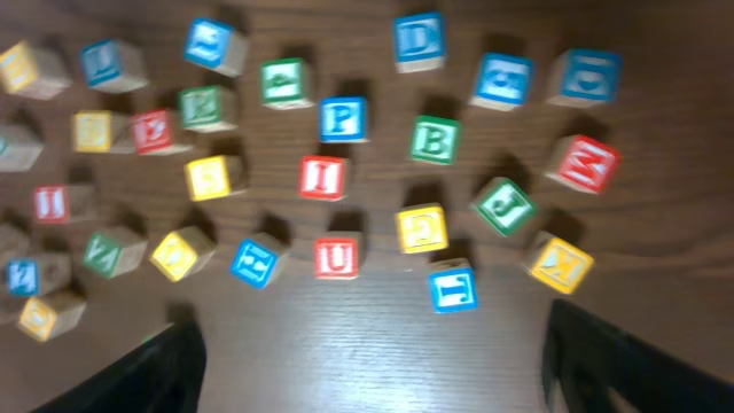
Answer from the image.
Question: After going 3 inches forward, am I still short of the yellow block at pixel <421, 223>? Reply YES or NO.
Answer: YES.

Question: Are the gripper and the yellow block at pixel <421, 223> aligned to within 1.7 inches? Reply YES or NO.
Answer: NO.

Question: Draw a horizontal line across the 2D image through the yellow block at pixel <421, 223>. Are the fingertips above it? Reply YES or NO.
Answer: NO.

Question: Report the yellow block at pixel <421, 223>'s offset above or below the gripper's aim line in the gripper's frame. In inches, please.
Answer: Down by 2.0 inches.

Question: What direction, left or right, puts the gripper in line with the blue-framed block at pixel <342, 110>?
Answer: Left.

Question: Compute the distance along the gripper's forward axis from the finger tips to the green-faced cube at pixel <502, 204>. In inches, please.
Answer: 6.3 inches.

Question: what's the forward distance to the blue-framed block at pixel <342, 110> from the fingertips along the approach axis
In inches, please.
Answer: 7.7 inches.

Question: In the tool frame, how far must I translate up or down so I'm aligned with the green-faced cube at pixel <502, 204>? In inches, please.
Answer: Down by 1.4 inches.

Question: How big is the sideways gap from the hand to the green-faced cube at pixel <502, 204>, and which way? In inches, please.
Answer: Right by 3.7 inches.

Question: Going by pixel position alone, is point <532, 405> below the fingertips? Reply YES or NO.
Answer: YES.

